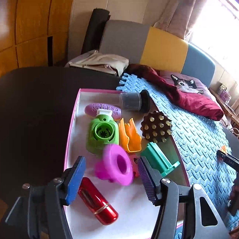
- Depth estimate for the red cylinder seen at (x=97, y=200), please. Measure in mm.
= 107
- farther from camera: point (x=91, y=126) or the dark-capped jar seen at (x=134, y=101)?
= dark-capped jar seen at (x=134, y=101)
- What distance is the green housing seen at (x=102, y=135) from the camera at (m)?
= 0.167
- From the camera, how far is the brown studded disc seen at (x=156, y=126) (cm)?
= 20.1
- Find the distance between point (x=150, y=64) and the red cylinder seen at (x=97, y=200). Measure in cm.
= 99.8
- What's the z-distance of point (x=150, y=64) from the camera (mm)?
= 867
